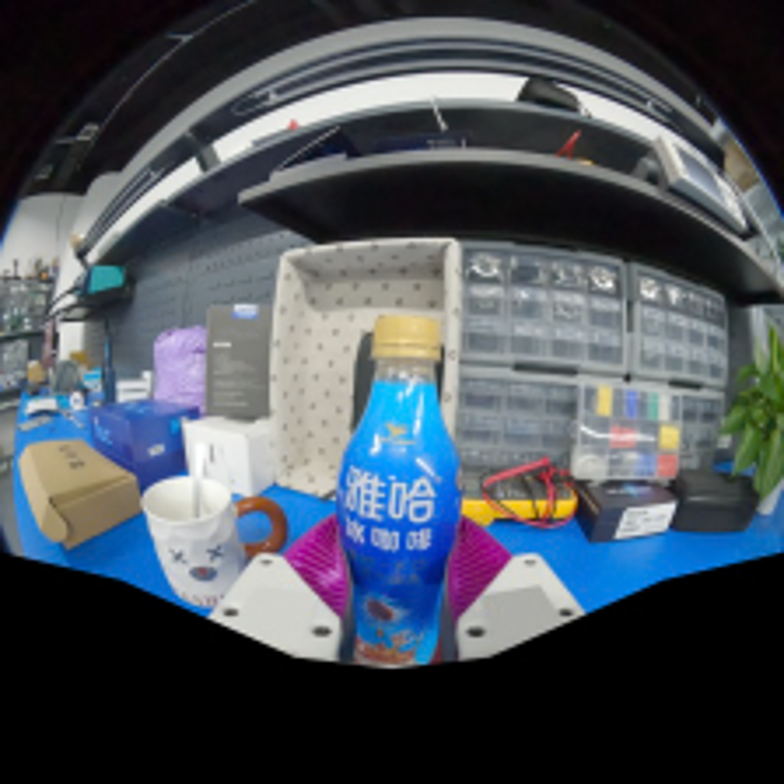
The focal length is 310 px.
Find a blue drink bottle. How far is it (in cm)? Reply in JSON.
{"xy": [397, 491], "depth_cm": 10.2}
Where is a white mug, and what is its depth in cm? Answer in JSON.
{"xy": [194, 530], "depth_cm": 15.7}
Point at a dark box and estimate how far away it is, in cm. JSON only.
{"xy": [631, 512], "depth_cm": 26.0}
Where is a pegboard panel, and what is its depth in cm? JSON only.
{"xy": [243, 271], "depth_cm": 73.0}
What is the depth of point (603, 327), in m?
0.369
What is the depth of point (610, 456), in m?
0.329
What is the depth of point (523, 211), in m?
0.386
